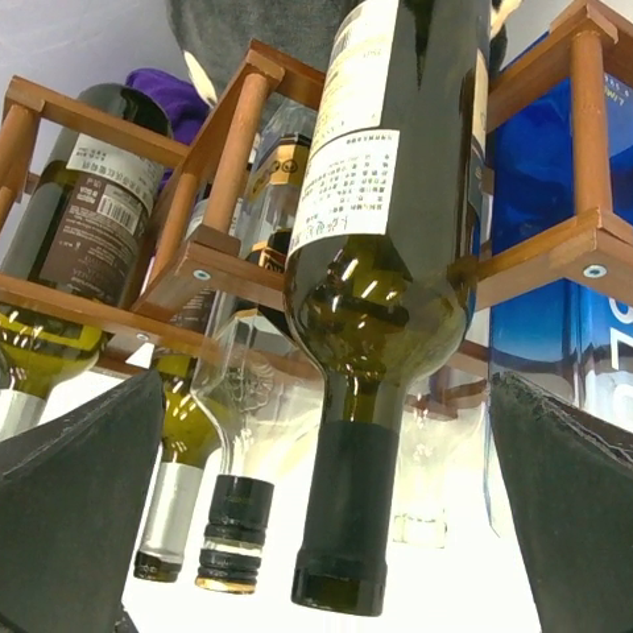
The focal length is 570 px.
Sharing only one half of the picture, left or right, which half would mostly show the rack at (583, 251)? Answer in JSON.
=> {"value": "right"}
To reach the rack at (583, 251) from the image centre, should the gripper move towards or away from the image's left edge? Answer in JSON.
=> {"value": "away from"}
